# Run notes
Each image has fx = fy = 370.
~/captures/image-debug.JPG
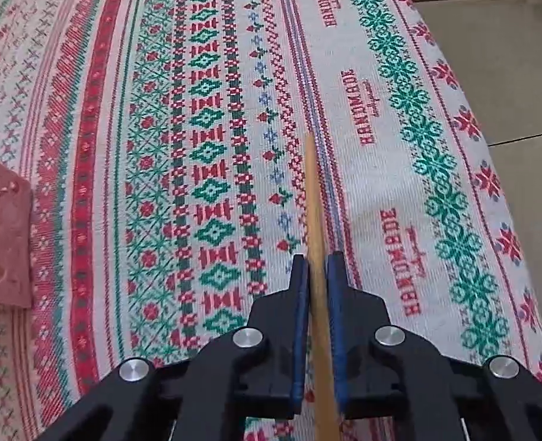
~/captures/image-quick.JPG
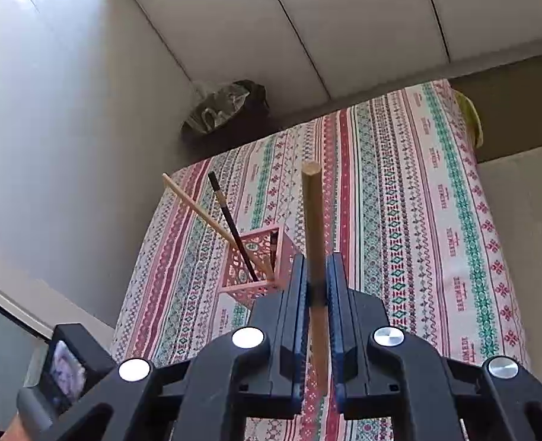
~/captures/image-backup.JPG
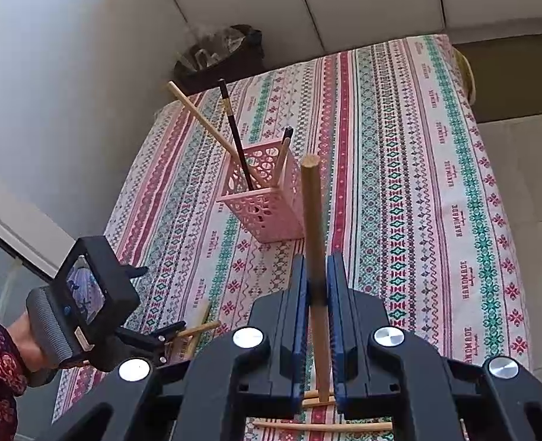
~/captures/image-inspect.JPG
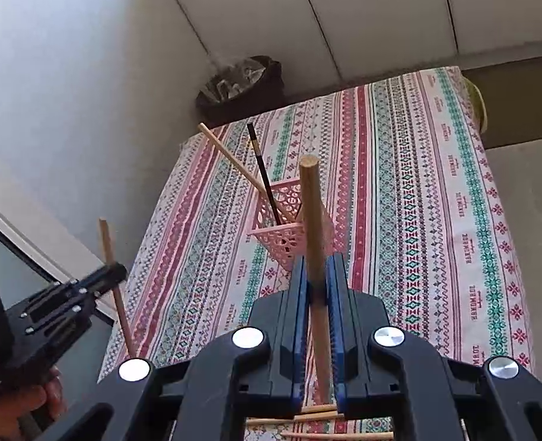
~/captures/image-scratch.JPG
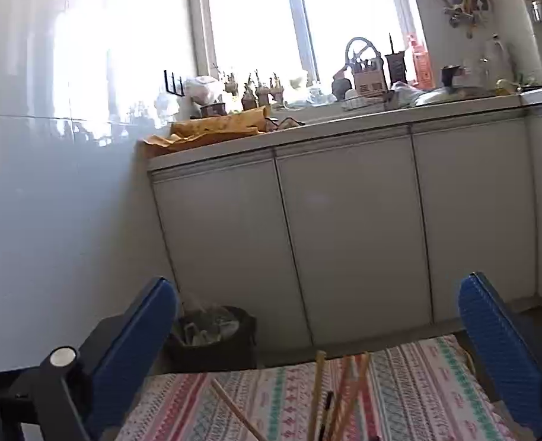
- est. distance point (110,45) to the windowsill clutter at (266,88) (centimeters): 82
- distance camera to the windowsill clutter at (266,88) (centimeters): 158
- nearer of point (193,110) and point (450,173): point (450,173)
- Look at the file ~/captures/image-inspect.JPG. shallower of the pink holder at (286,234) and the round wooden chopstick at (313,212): round wooden chopstick
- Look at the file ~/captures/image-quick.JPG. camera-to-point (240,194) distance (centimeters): 64
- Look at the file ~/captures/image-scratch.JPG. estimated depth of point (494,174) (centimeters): 96
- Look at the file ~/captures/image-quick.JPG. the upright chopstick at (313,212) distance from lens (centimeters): 9
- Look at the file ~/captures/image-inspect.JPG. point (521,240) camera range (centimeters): 64
